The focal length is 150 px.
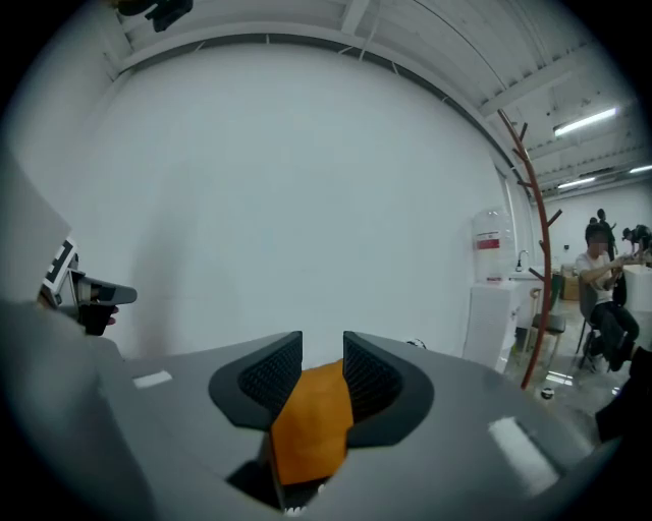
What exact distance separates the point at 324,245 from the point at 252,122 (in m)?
0.603

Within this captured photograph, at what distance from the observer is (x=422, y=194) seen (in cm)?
67.6

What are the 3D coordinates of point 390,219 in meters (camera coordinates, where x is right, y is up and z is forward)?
(0.278, 0.165, 0.612)

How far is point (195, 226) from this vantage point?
42.2cm

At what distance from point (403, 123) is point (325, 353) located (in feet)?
4.164

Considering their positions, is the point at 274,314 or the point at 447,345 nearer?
the point at 274,314

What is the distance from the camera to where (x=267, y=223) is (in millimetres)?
486

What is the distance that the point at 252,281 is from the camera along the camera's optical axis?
46.6 cm

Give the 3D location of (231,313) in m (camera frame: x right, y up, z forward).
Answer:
(-0.304, -0.182, 0.443)

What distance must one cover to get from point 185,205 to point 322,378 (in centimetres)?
72.0

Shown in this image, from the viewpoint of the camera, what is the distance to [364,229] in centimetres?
57.6

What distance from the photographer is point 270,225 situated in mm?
489

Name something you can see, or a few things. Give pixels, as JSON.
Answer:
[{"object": "small orange cushion", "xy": [311, 418]}, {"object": "water dispenser", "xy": [489, 296]}, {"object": "brown coat rack", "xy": [546, 255]}, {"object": "seated person", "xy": [601, 290]}]

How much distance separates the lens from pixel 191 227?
0.417 m

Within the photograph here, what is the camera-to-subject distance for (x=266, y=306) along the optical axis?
474 mm

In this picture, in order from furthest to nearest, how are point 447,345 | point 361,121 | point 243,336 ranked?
point 447,345
point 361,121
point 243,336

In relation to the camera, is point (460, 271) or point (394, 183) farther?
point (460, 271)

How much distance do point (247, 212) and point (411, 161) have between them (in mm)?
824
